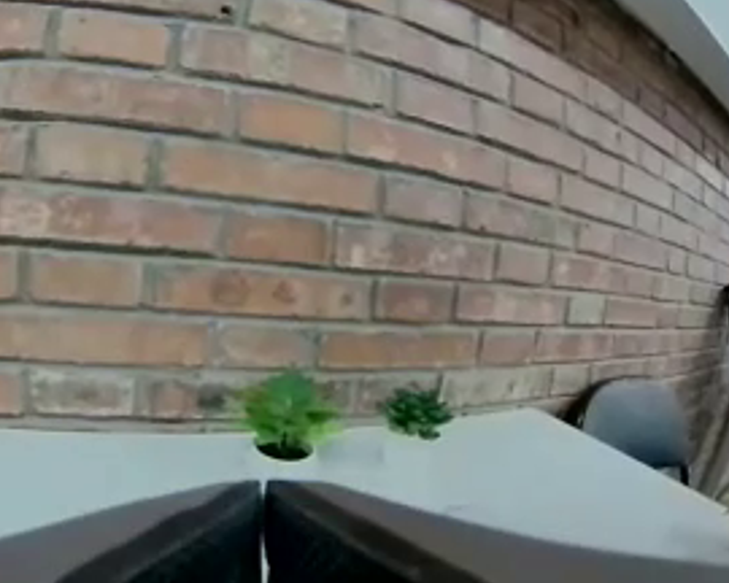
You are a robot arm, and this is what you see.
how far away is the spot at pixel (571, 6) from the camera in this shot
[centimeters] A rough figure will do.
56

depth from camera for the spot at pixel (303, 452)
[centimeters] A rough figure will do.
32

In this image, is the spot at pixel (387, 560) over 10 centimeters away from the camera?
nope

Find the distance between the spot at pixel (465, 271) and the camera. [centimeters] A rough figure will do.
52

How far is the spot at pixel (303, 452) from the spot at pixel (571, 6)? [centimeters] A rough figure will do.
73

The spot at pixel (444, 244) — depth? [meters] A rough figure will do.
0.49

